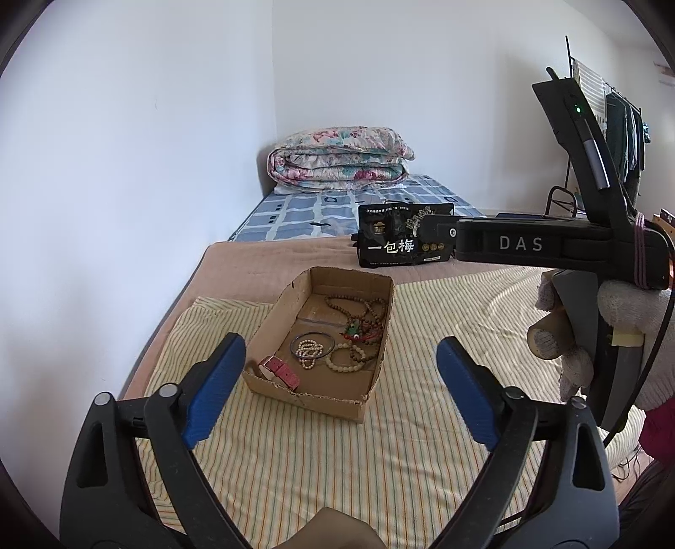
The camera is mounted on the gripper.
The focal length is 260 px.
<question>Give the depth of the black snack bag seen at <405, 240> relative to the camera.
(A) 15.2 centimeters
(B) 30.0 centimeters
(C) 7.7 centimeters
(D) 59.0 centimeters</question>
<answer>D</answer>
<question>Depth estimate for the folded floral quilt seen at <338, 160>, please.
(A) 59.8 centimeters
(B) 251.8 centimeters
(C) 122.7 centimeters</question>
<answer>C</answer>
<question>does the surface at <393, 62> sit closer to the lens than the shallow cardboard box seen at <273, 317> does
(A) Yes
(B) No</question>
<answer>B</answer>
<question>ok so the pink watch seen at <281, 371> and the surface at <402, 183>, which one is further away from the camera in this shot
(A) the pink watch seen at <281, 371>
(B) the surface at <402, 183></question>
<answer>B</answer>
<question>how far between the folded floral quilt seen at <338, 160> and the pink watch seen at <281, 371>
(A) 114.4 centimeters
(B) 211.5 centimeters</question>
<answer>A</answer>
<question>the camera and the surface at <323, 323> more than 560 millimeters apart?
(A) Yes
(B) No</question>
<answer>B</answer>
